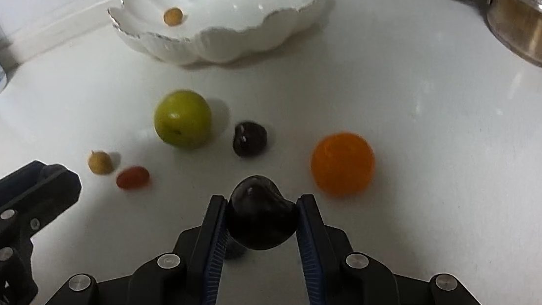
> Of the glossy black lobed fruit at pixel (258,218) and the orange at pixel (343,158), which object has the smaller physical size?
glossy black lobed fruit
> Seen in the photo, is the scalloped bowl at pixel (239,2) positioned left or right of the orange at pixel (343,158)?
left
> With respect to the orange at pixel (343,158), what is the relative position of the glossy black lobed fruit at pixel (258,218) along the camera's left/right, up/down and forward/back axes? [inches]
left by 2.2; down by 0.4; back by 3.4
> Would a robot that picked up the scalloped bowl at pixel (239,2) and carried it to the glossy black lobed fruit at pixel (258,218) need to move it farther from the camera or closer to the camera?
closer
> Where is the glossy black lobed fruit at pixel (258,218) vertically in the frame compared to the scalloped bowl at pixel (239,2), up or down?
down
